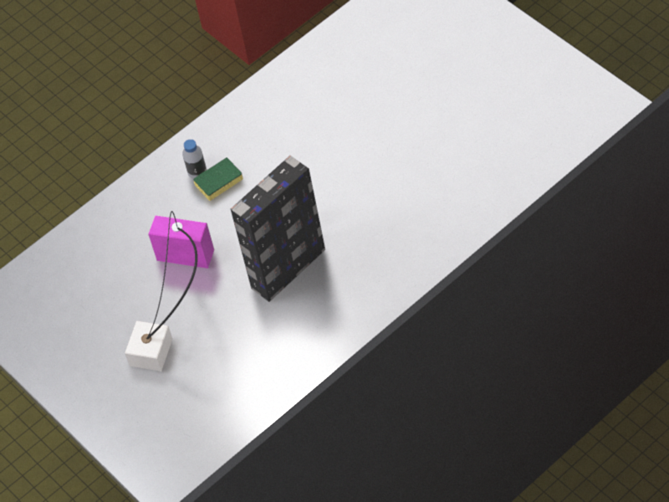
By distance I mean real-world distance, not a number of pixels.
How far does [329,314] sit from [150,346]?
405mm

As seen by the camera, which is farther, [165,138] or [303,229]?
[165,138]

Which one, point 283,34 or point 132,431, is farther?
point 283,34

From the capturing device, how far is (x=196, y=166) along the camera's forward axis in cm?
479.7

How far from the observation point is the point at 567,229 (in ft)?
14.893

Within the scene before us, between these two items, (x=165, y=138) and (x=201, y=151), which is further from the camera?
(x=165, y=138)

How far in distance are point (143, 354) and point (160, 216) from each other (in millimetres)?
340

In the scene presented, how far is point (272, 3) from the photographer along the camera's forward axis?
608.6 cm

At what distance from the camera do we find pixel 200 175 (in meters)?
4.808

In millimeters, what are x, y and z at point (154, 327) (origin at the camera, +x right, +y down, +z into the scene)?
(-399, 170, 4536)

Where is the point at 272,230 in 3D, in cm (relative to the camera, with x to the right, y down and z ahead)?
(-13.5, -4.5, 444.8)

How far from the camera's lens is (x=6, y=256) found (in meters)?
5.879

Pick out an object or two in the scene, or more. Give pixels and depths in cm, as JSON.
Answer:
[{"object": "box", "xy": [278, 227], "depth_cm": 446.4}]

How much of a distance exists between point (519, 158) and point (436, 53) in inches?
15.19

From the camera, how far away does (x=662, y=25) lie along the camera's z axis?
6.096 metres

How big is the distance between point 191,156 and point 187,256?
0.258 m

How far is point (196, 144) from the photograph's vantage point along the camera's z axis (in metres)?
4.761

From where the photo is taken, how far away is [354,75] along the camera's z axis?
4962 millimetres
